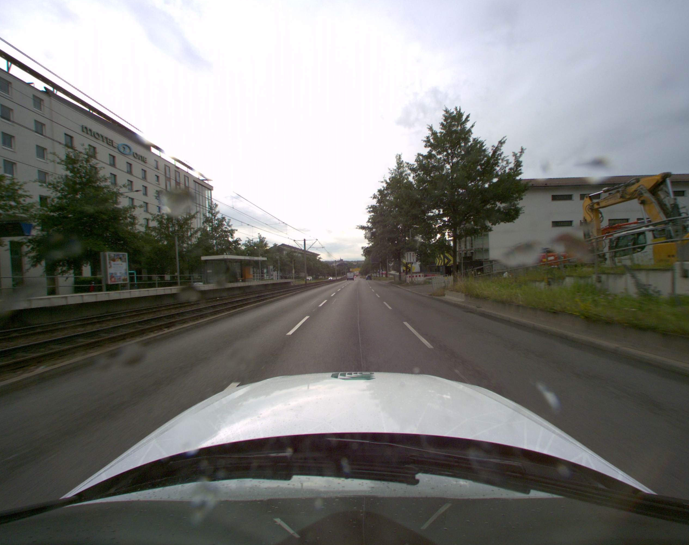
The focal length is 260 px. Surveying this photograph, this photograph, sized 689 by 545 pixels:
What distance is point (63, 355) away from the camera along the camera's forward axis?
6.04m

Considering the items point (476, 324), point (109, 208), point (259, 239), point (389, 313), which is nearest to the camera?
point (476, 324)

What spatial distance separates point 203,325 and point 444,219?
590 inches

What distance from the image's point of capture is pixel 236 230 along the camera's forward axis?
4941 cm

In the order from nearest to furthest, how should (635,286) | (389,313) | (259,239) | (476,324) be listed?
(635,286), (476,324), (389,313), (259,239)

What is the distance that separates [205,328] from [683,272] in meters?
11.8

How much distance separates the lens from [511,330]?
22.0 feet

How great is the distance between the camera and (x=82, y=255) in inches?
904

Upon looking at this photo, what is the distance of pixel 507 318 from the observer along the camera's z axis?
8292mm

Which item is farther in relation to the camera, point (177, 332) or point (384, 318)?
point (384, 318)

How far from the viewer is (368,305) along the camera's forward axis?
489 inches

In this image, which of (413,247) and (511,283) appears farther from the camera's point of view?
(413,247)

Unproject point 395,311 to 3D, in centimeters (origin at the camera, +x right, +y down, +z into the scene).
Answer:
(200, 151, 1027)

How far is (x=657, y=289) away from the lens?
18.3 ft

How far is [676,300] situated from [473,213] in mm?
11640

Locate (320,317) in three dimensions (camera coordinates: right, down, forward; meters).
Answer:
(-0.84, 1.56, 9.30)

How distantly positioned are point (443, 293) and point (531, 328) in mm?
9078

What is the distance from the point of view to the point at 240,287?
28520 millimetres

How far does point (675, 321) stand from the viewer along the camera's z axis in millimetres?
4361

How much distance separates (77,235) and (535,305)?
33.8m

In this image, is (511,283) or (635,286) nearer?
(635,286)

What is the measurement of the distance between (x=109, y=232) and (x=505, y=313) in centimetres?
3212

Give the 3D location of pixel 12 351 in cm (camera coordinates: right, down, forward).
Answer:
(-787, 184, 641)
